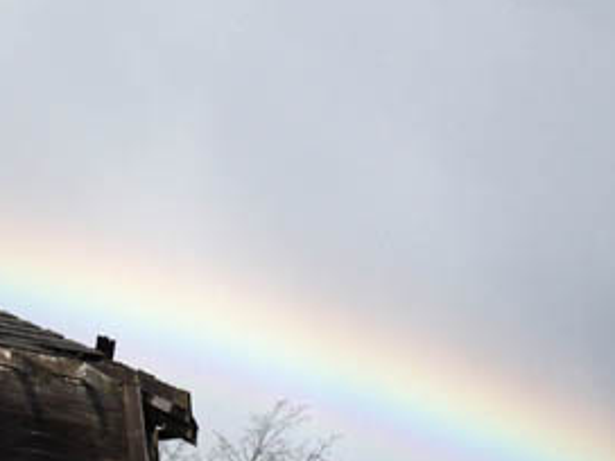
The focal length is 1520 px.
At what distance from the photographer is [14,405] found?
15.2 metres

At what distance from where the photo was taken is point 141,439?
52.3 ft

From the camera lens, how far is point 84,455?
15426 mm

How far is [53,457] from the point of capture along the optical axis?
49.7ft

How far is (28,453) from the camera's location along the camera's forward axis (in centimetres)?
1496

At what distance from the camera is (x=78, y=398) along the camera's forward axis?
51.8ft

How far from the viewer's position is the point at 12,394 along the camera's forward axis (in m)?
15.2

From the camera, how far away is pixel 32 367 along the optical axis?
51.0ft
